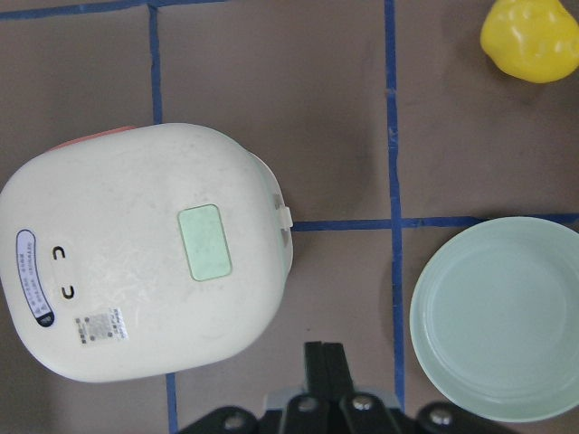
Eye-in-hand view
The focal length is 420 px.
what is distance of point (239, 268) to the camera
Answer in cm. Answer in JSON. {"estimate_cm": 26.0}
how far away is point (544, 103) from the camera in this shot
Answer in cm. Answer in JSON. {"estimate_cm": 41.2}
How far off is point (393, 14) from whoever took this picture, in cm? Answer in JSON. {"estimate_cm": 42.0}
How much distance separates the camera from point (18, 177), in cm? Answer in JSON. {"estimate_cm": 27.2}
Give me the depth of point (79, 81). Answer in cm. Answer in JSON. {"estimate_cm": 45.2}
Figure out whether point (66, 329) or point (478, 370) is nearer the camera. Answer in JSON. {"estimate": "point (66, 329)"}
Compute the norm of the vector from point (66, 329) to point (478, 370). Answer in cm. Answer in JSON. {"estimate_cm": 37.9}
